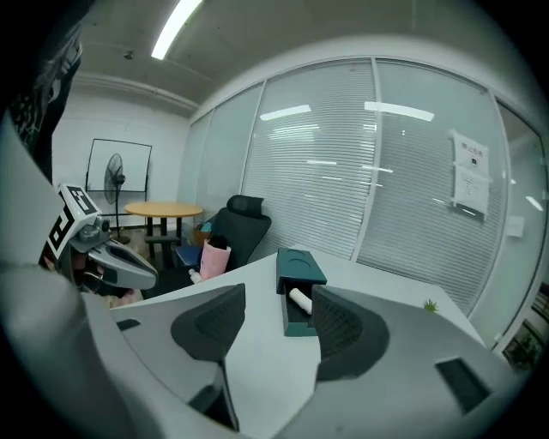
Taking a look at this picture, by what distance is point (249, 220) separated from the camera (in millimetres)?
1017

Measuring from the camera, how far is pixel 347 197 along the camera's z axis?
2.539 ft

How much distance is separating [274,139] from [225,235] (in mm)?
945

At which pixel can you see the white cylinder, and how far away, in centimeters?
(299, 297), 32.8 centimeters

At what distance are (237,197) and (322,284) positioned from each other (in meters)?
0.983

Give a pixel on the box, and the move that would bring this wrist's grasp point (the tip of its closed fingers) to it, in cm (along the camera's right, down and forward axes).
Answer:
[300,265], offset (9.4, 11.0, 35.2)

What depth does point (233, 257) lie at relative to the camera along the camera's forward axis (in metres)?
0.902

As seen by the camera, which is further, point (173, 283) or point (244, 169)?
point (244, 169)

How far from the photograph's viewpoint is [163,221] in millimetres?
1194

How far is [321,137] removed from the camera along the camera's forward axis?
0.837m

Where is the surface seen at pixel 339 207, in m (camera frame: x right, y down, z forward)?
(0.412, -0.093, 0.805)

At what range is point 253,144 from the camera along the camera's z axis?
3.909 ft

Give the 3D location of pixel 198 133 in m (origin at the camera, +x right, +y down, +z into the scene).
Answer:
(-1.485, -1.667, 1.958)

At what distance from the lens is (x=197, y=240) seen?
3.931 feet

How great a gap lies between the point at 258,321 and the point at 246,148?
4.626 ft

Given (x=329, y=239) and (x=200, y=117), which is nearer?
(x=329, y=239)

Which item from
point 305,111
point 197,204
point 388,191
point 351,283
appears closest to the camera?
point 351,283

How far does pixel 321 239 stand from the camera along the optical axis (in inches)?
34.55

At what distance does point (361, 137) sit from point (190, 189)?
2495mm
